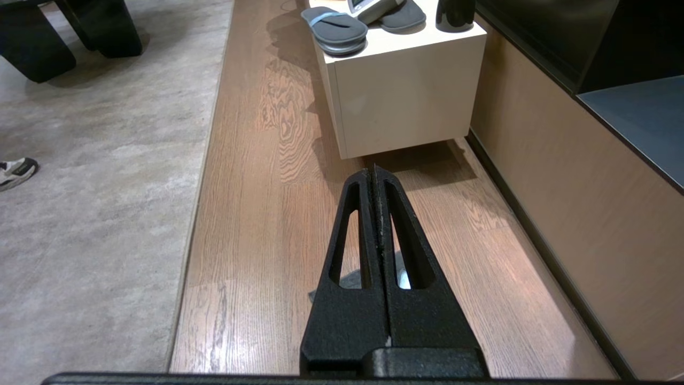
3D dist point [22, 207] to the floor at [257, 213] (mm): 835
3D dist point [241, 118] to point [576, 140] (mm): 1135
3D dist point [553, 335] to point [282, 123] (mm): 1072
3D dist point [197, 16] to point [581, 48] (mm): 2267
